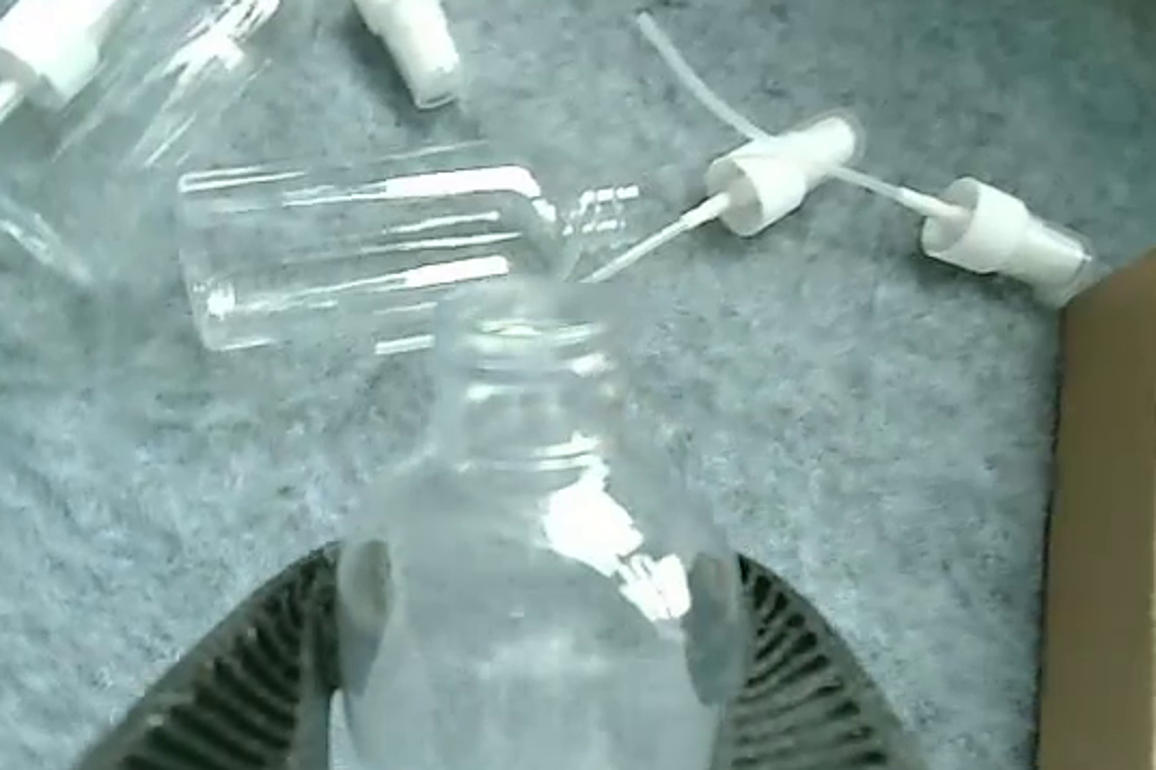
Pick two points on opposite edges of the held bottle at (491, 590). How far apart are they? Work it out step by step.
True span ≈ 4.6 cm
Edge pixels: (339, 590), (740, 590)
Span in pixels = 740 - 339 = 401 px
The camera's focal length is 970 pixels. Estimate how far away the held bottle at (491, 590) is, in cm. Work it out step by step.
Distance from the camera = focal length × true span / span in pixels = 970 × 4.6 / 401 = 11.1 cm
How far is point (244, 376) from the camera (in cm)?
24.8
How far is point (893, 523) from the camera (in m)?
0.26
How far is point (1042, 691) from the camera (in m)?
0.25
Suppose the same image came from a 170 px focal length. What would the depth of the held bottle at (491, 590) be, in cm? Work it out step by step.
Distance from the camera = focal length × true span / span in pixels = 170 × 4.6 / 401 = 2.0 cm
